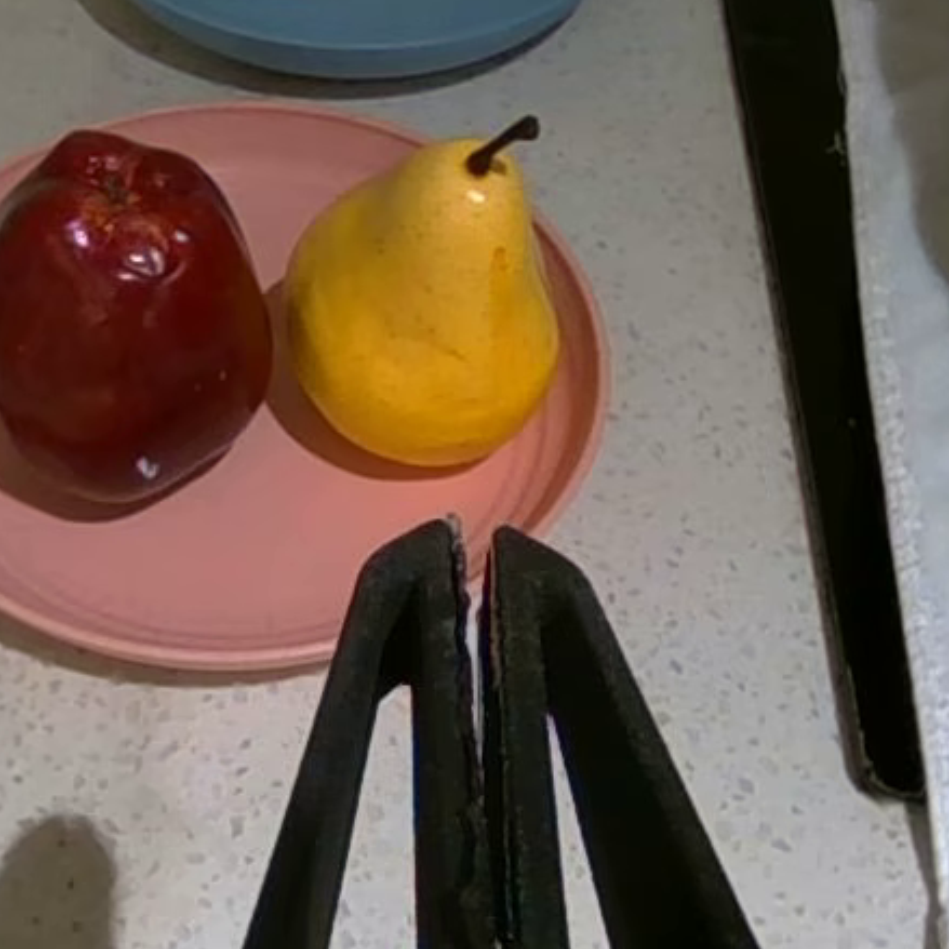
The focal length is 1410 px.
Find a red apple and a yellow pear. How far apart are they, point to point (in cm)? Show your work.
Red apple: pixel (117, 349), depth ≈ 31.7 cm
Yellow pear: pixel (416, 284), depth ≈ 33.3 cm
Difference in the image plane ≈ 7.1 cm
Depth difference = 33.3 − 31.7 = 1.6 cm
Straight-line distance = √(difference in the image plane² + depth difference²) = √(7.1² + 1.6²) = 7.3 cm
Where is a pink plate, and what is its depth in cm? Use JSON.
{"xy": [195, 582], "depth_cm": 36.3}
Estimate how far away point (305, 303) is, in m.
0.356
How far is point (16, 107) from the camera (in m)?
0.466
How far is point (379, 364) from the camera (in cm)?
34.8
